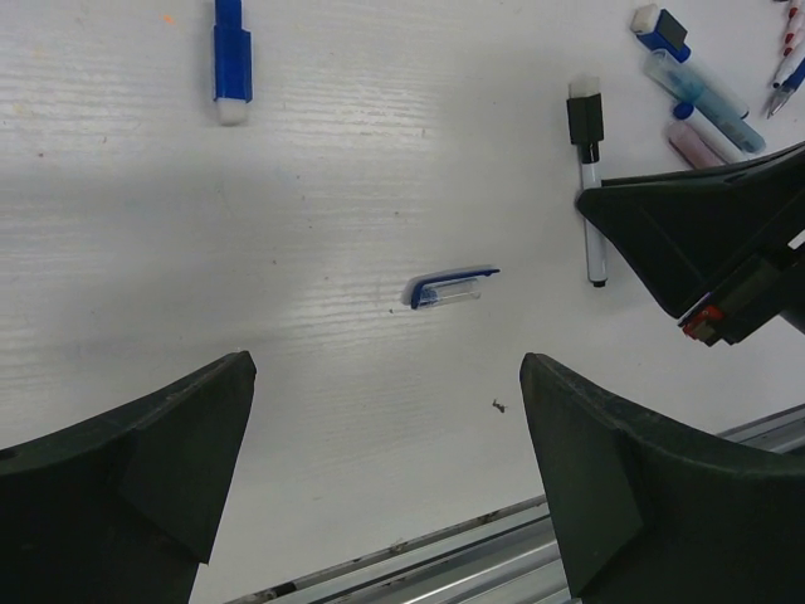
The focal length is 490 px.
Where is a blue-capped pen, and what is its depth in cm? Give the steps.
Position in the image: (233, 57)
Opposite edges: (214, 62), (252, 62)
Span in the image = 252 - 214 = 38 px
True span ≈ 1.2 cm
Distance from the camera = focal length * true span / span in the image = 490 * 1.2 / 38 = 15.5 cm
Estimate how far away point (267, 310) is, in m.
0.203
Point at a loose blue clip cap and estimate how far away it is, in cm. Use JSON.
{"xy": [450, 288], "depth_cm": 24.0}
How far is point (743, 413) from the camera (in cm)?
40.3
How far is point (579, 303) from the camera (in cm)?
28.4
